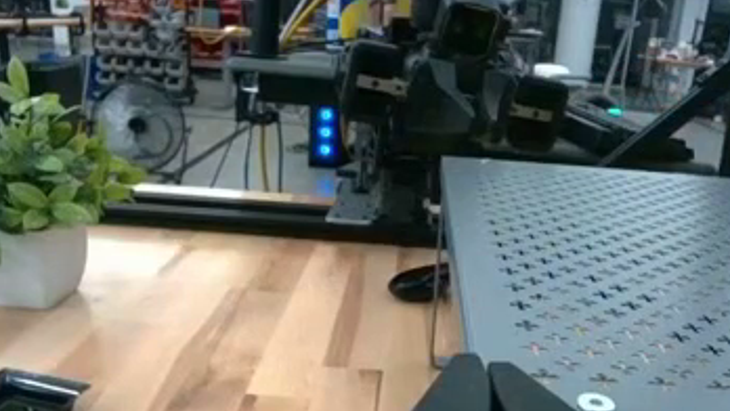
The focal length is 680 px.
What's the range from the camera to point (x=296, y=313)? (in inches) Roughly is fine. Use a full sentence.
Point (x=296, y=313) appears at a camera distance of 24 inches.
Please report the distance between the lens and point (x=307, y=340). (in inches) Roughly is fine. Use a full sentence.
The depth of point (x=307, y=340) is 22 inches.
In this photo, does point (x=357, y=409) lie less than 40 inches from the point the shot was taken from?
yes
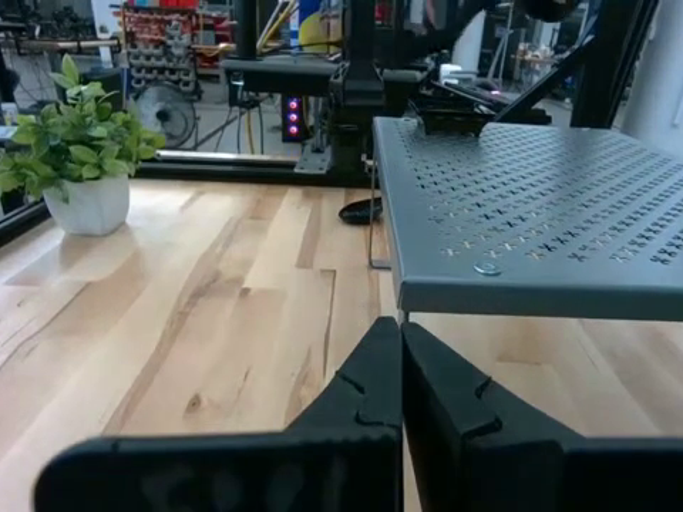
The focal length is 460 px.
What's the range from the camera to point (x=623, y=411)? (in inches) Roughly is fine. Use a full sentence.
Point (x=623, y=411) appears at a camera distance of 13 inches.
Please report the distance between the lens and point (x=491, y=330). (in inches) Roughly is fine. Use a full sentence.
The depth of point (x=491, y=330) is 16 inches.
In this photo, does point (x=108, y=101) lie less than 12 inches from the point the shot was taken from?
no
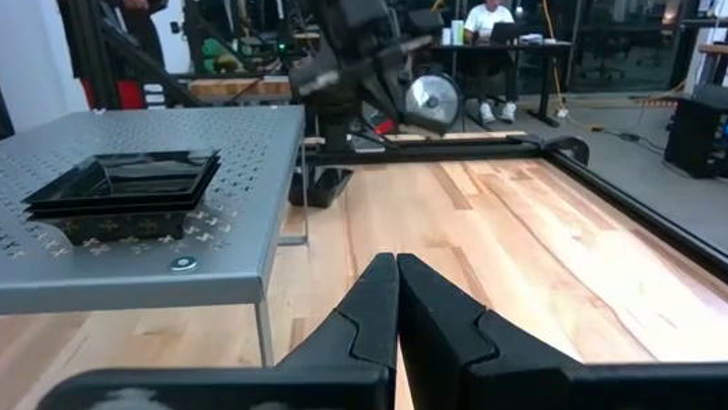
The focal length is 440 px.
What's the range from the camera to point (x=508, y=29)? (in inches) Roughly is fine. Use a full sentence.
Point (x=508, y=29) appears at a camera distance of 149 inches.
Please report the distance between the lens and point (x=207, y=230). (in inches) Roughly is fine. Use a full sentence.
The depth of point (x=207, y=230) is 8 inches.
In this photo, does point (x=494, y=102) lie less than 300 inches from the point the shot was taken from?
yes
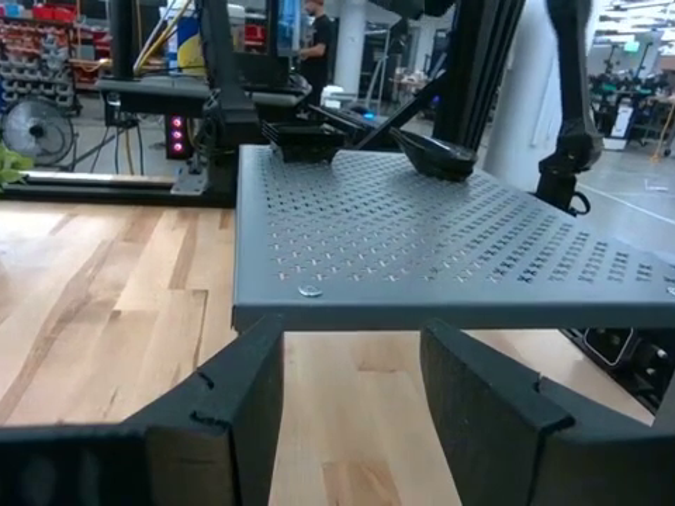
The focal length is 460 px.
What's the range from the camera to point (x=498, y=218)? (in inches) Roughly is fine. Use a full sentence.
Point (x=498, y=218) appears at a camera distance of 13 inches.
Please report the distance between the lens and point (x=89, y=374). (in inches) Roughly is fine. Use a full sentence.
The depth of point (x=89, y=374) is 15 inches.
In this photo, does point (x=190, y=276) lie less than 10 inches from the point the shot was taken from?
no
